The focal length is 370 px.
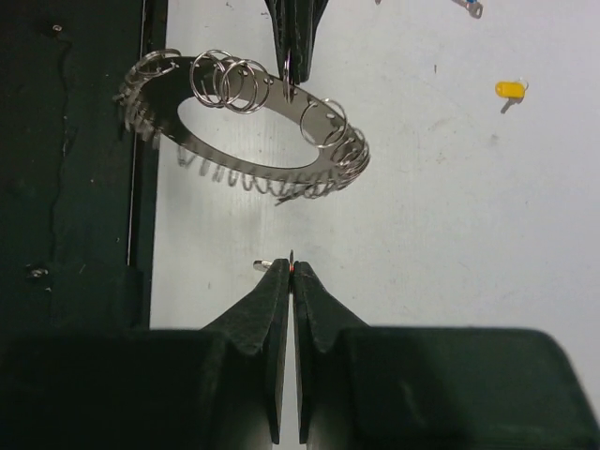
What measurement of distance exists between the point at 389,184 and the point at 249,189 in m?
0.175

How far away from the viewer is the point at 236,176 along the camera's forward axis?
1.323 ft

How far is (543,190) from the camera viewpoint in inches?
20.86

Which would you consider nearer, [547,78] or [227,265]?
[227,265]

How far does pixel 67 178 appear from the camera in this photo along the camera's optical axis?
35.4 cm

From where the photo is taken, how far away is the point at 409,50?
486 millimetres

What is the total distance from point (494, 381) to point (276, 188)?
0.390 m

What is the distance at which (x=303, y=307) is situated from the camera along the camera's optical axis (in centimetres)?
9.7

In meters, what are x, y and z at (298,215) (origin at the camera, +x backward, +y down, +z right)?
(-0.420, -0.010, 0.001)

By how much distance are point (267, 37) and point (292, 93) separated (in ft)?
1.047

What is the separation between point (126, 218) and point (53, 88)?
0.145m

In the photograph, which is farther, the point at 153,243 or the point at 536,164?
the point at 536,164

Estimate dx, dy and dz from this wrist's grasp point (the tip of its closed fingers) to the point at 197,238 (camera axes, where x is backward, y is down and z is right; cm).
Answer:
(-23.6, -0.3, -10.2)

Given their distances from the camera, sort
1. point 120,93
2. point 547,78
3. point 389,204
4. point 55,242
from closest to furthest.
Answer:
point 55,242, point 120,93, point 389,204, point 547,78

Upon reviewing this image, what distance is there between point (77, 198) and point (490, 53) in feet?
1.851

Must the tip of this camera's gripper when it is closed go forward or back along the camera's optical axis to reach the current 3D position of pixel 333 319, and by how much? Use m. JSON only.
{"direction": "back", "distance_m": 0.063}

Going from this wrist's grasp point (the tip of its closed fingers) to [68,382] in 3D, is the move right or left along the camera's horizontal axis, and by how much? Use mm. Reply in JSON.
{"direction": "left", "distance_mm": 16}

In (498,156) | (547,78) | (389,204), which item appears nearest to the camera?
(389,204)

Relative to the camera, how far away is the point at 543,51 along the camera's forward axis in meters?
0.555

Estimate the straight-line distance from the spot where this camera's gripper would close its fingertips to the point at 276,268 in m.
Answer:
0.017

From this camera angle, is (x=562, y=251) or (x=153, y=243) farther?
(x=562, y=251)

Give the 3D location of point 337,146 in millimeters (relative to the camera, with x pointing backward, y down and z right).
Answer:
(-181, -38, 19)

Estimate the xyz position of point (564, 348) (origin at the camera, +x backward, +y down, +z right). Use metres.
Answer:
(-0.514, 0.175, 0.376)

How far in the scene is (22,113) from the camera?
1.142ft

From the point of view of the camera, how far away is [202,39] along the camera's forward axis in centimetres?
40.8

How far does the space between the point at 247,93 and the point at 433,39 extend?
1.447 ft

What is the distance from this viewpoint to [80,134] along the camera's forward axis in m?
0.361
